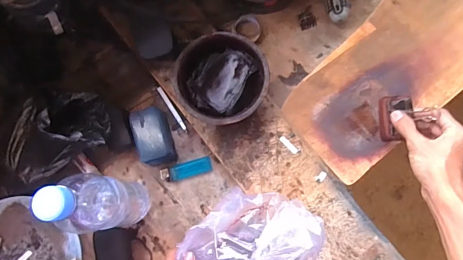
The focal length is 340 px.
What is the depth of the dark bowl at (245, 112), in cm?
53.7
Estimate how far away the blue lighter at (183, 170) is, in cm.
54.6
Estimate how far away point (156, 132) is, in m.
0.516
